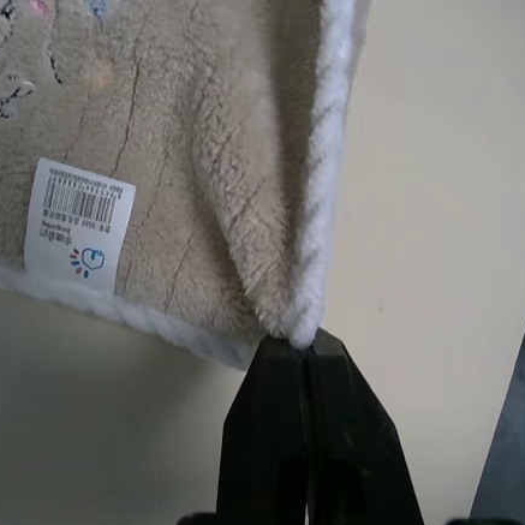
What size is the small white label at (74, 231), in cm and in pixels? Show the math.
Real size: about 2.8 cm
Edge pixels: (64, 280), (87, 172)
Size in the image = sqrt((87 - 64)^2 + (280 - 172)^2) = 110 px
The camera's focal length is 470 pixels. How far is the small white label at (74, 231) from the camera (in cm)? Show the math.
Depth = focal length * real size / size in the image = 470 * 2.8 / 110 = 12.0 cm
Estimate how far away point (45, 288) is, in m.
0.122
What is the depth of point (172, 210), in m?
0.123
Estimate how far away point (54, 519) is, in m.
0.147
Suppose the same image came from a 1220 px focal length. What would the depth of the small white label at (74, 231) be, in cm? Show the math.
Depth = focal length * real size / size in the image = 1220 * 2.8 / 110 = 31.1 cm
